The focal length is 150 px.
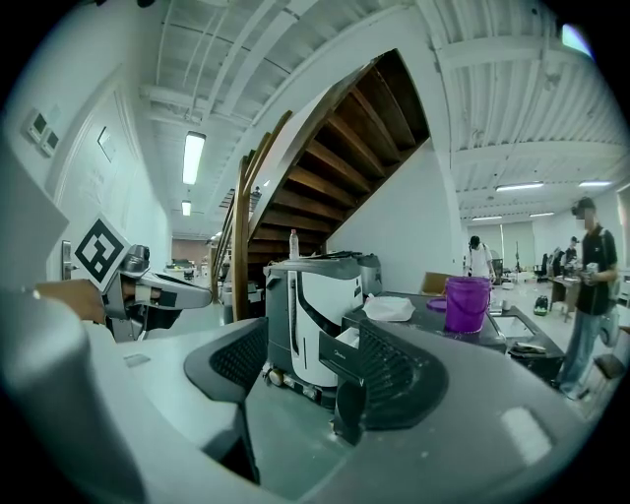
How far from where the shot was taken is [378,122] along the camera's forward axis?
3.456ft

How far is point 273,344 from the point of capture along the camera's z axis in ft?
3.30

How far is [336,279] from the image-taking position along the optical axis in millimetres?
833

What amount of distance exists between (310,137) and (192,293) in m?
1.18

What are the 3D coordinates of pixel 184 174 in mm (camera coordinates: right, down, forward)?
(-1707, -954, 1498)

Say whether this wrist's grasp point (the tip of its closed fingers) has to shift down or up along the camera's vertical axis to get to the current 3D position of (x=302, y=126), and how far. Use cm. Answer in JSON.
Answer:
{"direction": "up", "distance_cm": 99.7}

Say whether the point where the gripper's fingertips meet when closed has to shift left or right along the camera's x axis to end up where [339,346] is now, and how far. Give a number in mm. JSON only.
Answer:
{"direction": "right", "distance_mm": 87}

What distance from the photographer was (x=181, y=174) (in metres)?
1.92

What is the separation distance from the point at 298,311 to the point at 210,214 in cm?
420.6

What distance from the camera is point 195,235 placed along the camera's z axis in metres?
4.10

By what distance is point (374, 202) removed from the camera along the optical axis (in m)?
1.82

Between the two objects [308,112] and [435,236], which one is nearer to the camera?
[308,112]

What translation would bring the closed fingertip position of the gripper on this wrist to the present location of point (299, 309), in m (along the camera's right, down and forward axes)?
(-0.076, 0.336, 0.767)

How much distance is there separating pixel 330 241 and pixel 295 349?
1.66 m

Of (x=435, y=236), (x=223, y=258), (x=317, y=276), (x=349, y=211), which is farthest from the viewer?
(x=223, y=258)

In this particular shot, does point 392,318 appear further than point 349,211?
No

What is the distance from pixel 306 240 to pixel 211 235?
3898mm

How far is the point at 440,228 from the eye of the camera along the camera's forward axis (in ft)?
4.46

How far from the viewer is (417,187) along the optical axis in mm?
1487

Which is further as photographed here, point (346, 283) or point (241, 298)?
point (241, 298)

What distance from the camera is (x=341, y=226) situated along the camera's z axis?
2.16 m

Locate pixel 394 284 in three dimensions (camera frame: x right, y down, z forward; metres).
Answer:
(0.990, 0.471, 1.658)

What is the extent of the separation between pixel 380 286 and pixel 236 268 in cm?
159.1

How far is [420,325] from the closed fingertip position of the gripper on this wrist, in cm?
55.1

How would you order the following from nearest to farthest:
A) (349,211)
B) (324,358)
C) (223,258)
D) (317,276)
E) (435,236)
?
(324,358) → (317,276) → (435,236) → (349,211) → (223,258)

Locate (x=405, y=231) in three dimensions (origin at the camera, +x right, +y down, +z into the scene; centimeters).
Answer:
(108.5, -17.3, 159.2)

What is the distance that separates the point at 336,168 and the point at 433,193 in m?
1.18
